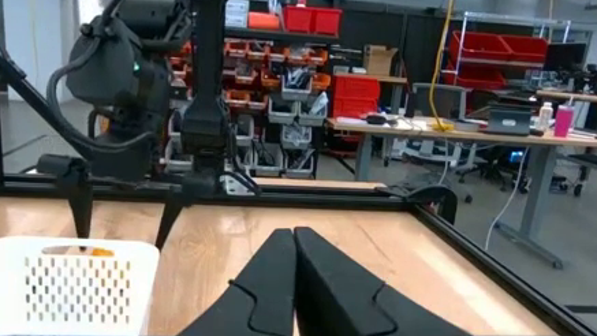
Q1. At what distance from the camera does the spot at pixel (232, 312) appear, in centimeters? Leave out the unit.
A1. 6

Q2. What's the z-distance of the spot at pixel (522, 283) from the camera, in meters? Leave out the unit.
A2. 0.55

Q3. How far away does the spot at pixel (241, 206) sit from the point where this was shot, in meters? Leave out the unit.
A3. 0.75

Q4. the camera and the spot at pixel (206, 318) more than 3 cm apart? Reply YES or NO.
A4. YES

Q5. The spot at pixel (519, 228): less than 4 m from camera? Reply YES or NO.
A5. YES

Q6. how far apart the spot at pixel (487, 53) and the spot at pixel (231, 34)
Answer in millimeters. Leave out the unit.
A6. 2459

